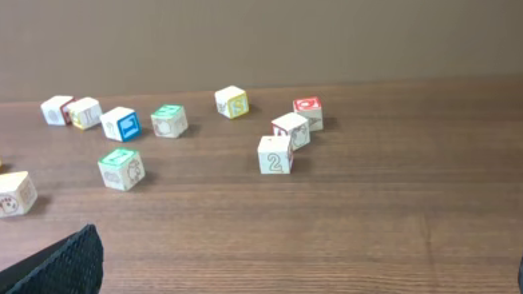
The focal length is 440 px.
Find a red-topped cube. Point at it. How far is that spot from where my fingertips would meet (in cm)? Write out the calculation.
Where the fingertips would meet: pixel (311, 254), depth ≈ 9.5 cm
Red-topped cube: pixel (308, 110), depth ≈ 49.8 cm
Forward = object depth - fingertip depth = 49.8 - 9.5 = 40.3 cm
Right of the fingertips ≈ -0.4 cm
Down from the fingertips ≈ -1.8 cm
Straight-line distance = √(forward² + right² + down²) = √(40.3² + (-0.4)² + (-1.8)²) = 40.3 cm
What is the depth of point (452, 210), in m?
0.372
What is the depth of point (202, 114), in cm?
57.5
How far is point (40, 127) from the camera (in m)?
0.582
